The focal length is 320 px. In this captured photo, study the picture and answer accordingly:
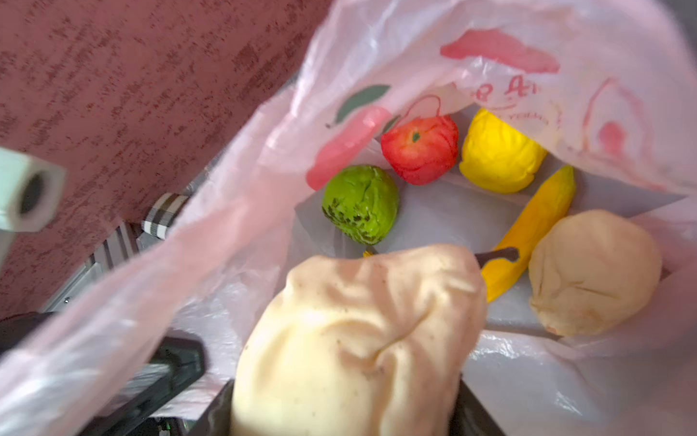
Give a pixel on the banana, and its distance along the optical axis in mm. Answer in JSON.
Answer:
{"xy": [531, 228], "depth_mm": 246}

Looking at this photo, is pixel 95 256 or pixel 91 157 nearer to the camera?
pixel 91 157

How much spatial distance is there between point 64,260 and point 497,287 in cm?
60.6

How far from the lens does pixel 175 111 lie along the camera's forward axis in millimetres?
462

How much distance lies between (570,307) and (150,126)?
1.696 ft

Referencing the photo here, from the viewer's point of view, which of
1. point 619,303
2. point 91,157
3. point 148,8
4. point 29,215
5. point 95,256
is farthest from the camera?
point 95,256

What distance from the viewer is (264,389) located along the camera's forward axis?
0.083 metres

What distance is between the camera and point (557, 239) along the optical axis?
0.217m

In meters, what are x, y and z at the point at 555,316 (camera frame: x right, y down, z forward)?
(0.135, 0.060, 0.218)

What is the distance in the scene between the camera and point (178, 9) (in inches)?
15.48

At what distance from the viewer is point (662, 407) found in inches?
8.49

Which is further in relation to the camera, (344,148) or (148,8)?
(148,8)

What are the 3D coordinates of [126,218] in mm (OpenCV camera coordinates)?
(-359, 0, 513)

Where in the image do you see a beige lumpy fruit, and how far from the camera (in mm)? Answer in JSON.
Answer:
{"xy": [356, 343], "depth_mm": 86}

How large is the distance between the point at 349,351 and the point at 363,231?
0.215 meters

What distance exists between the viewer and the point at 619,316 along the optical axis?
0.200 meters

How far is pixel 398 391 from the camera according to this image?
8.2 cm

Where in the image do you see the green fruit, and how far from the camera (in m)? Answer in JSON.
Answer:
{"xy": [361, 203], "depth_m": 0.288}

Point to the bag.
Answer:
(531,33)

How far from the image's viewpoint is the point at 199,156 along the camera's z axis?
0.529 metres

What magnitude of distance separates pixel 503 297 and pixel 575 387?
0.228ft
